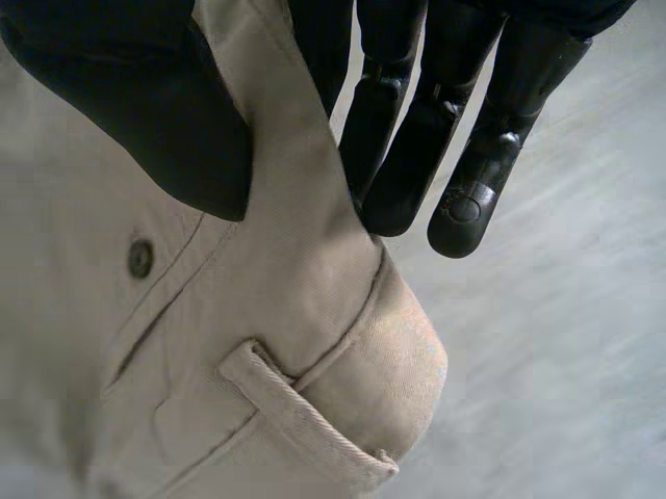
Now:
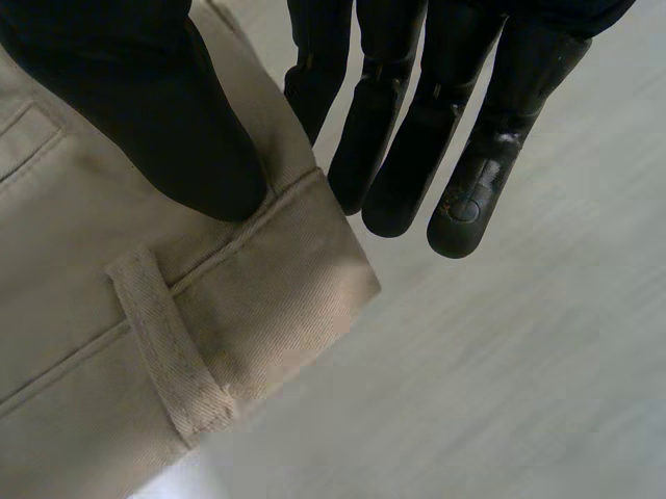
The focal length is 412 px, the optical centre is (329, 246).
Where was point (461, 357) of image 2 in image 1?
out of view
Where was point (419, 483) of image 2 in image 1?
out of view
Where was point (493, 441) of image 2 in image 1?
out of view
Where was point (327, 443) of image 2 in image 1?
out of view
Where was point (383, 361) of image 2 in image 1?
out of view
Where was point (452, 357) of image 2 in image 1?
out of view
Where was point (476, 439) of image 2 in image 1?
out of view
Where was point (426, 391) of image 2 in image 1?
out of view
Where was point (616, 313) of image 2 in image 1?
out of view
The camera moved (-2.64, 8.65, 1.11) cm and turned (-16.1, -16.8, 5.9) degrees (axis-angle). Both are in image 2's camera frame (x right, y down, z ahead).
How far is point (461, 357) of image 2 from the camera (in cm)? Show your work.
Same point in image 1: out of view, so can't triangulate
Estimated depth: about 50.0 cm
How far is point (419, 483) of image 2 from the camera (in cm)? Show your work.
Same point in image 1: out of view, so can't triangulate
Estimated depth: about 48.7 cm
